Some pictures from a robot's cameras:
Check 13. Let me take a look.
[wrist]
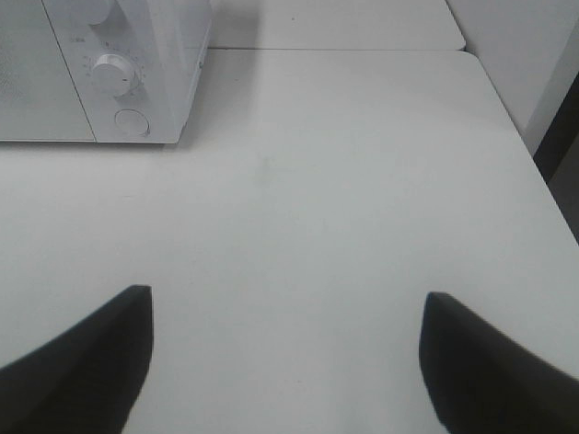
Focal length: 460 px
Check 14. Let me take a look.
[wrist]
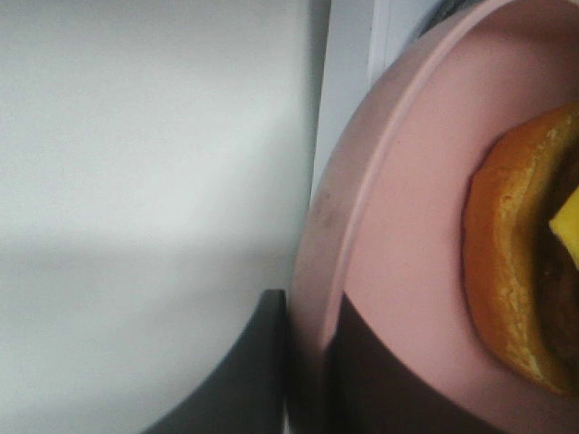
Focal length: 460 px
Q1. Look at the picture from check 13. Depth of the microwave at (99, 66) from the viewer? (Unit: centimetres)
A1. 43.3 cm

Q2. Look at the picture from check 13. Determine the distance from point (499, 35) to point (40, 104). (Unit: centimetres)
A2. 57.6 cm

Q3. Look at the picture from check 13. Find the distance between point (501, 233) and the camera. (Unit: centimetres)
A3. 45.1 cm

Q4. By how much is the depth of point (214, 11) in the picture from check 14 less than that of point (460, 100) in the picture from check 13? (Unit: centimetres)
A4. 40.9 cm

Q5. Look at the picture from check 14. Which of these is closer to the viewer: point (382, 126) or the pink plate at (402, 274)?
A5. point (382, 126)

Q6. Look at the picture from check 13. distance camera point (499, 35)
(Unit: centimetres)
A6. 61.7 cm

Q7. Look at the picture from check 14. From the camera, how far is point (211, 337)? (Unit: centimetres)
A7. 20.0 cm

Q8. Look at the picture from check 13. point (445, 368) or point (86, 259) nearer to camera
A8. point (445, 368)

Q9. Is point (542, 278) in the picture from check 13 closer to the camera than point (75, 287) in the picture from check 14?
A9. no

